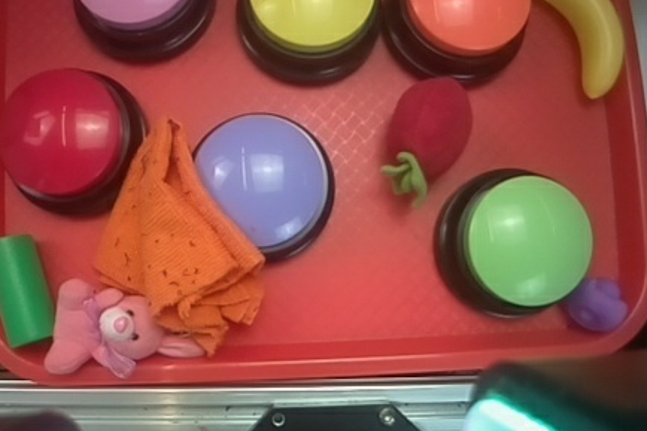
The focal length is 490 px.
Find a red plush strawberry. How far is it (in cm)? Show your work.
Location: (430, 120)
Edges: (389, 176), (461, 88)
Size in pixels = sqrt((461 - 389)**2 + (176 - 88)**2) = 114 px
Real size ~ 6.2 cm
Depth = focal length * real size / size in pixels = 490 * 6.2 / 114 = 26.6 cm
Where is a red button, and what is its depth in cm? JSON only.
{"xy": [63, 133], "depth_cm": 26.6}
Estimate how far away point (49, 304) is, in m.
0.284
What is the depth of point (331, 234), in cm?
29.7
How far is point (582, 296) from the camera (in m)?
0.284
